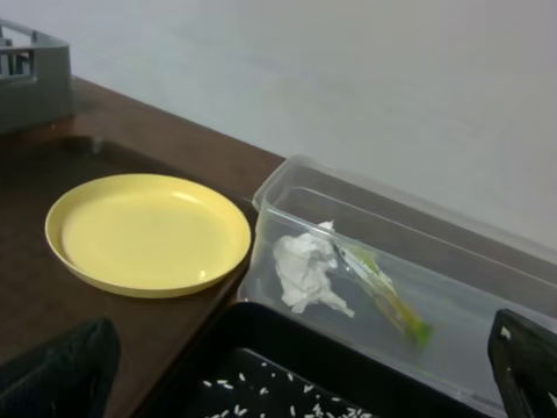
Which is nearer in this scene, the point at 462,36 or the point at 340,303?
the point at 340,303

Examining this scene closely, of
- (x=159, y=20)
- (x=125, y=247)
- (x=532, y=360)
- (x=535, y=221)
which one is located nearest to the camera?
(x=532, y=360)

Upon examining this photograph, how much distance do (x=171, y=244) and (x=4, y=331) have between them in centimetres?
14.7

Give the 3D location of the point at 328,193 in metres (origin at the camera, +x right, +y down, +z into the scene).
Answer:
(0.053, -0.016, 0.391)

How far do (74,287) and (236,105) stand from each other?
0.420 m

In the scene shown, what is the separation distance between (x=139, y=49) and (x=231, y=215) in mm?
420

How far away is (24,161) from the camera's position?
43.4 centimetres

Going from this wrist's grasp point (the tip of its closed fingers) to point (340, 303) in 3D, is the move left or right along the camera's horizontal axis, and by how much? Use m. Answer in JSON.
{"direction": "right", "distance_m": 0.047}

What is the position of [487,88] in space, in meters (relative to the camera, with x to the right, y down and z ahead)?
(0.287, -0.164, 0.498)

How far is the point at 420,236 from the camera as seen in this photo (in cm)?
38.2

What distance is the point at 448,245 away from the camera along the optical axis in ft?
1.234

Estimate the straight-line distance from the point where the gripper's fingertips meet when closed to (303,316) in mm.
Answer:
233

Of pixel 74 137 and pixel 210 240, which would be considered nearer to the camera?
pixel 210 240

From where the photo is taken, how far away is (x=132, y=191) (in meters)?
0.425

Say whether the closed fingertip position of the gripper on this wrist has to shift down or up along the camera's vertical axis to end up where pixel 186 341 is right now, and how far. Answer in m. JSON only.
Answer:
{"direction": "down", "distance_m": 0.065}

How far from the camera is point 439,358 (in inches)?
11.64

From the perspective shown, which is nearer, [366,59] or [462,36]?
[462,36]

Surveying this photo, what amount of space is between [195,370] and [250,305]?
5.7 centimetres

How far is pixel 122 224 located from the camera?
38.1 cm

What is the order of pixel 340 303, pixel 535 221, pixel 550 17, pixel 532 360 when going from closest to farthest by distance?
pixel 532 360 → pixel 340 303 → pixel 550 17 → pixel 535 221

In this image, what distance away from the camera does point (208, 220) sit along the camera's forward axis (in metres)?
0.418

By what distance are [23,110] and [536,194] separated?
28.23 inches

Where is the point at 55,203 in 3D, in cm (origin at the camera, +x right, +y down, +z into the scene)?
(-20.7, -0.5, 35.8)

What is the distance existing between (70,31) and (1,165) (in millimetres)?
400

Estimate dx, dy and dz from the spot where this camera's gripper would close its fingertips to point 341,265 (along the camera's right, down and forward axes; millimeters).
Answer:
(46, 10, 198)

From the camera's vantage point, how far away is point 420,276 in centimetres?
27.5

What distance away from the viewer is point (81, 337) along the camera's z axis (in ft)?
0.274
